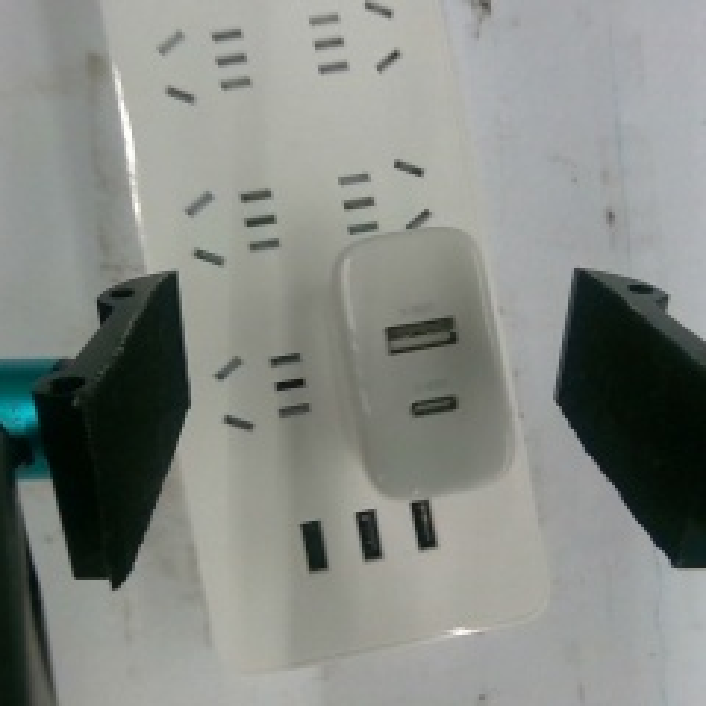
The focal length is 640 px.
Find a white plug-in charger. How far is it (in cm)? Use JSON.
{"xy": [430, 389], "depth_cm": 11.2}
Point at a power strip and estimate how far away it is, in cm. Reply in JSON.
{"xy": [298, 154], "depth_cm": 16.2}
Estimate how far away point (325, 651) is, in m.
0.157
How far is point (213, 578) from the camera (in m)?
0.157
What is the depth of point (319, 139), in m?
0.162
